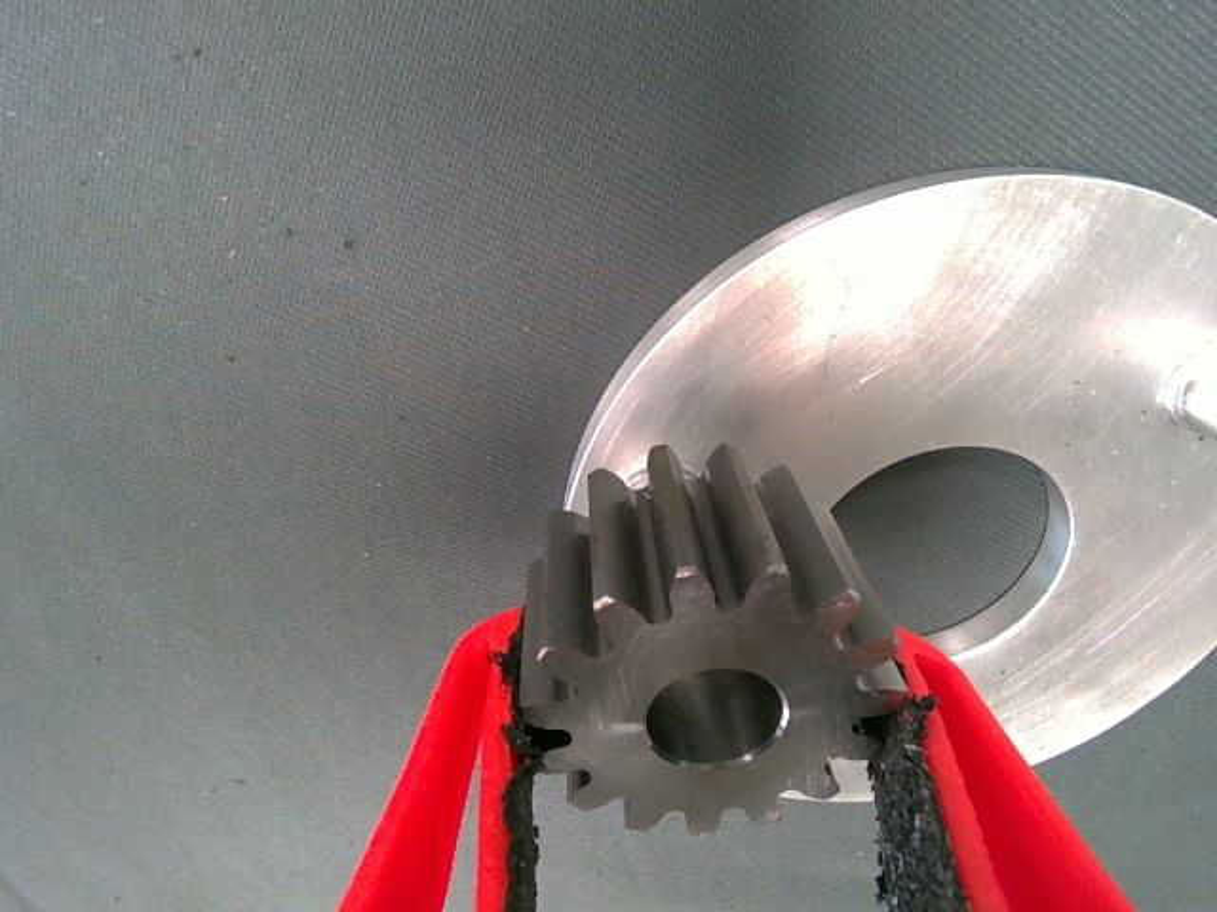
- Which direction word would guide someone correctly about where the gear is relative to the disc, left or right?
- left
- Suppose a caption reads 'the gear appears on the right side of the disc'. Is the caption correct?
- no
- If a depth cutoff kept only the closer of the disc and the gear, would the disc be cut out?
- yes
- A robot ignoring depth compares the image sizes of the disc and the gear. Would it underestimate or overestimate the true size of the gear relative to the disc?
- overestimate
